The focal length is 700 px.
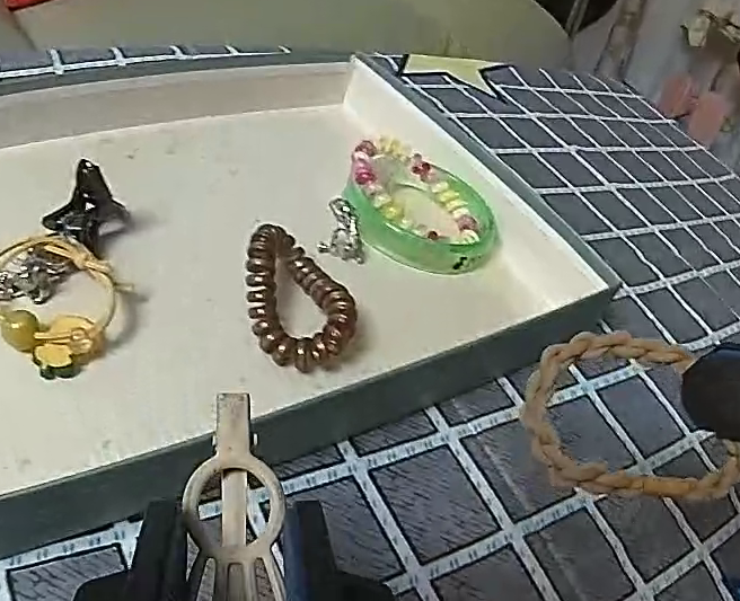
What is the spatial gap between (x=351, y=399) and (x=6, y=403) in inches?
4.30

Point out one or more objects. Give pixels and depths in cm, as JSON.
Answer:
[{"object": "silvery metal hair clip", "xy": [232, 544], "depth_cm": 11.5}]

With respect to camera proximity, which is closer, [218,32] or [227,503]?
[227,503]

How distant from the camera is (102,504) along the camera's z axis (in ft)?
0.56

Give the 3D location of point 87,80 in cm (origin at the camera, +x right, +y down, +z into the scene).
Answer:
(-13.1, -10.8, 30.3)

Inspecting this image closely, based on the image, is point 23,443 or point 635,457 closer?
point 23,443

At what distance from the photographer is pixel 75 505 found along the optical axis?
16.3 cm

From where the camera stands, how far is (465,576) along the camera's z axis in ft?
0.67

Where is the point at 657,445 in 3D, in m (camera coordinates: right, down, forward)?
(0.124, 0.059, 0.275)

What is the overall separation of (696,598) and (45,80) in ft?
1.16

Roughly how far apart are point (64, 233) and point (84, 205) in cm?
1.3

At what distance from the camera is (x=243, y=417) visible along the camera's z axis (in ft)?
0.44

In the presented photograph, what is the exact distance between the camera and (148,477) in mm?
172

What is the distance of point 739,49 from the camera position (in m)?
1.95

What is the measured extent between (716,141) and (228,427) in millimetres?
2472

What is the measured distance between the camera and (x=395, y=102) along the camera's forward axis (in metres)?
0.38

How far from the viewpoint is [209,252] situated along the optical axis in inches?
10.84

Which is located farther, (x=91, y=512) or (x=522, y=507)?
(x=522, y=507)
